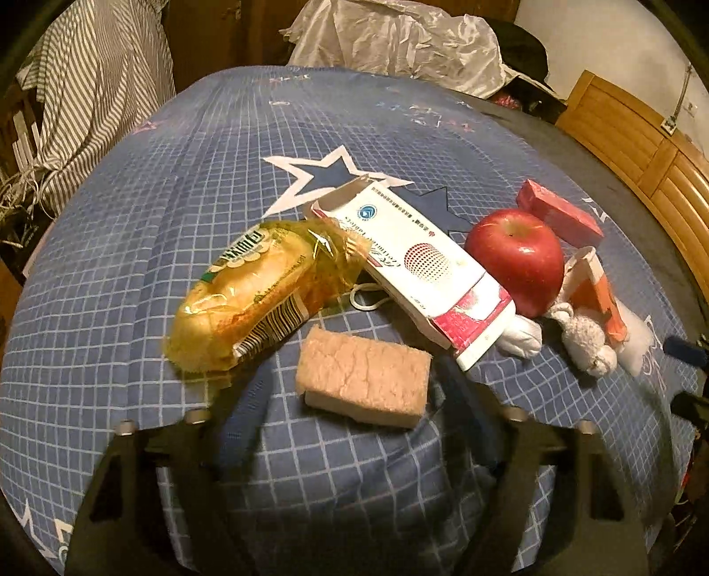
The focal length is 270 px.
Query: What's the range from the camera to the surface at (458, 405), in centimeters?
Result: 8.7 cm.
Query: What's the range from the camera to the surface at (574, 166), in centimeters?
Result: 57.0 cm.
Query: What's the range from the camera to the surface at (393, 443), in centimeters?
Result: 10.2 cm.
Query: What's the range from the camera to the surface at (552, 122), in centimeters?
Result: 102.4 cm.
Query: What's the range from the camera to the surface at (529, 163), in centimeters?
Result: 41.5 cm.
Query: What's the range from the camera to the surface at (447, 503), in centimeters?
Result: 8.7 cm.
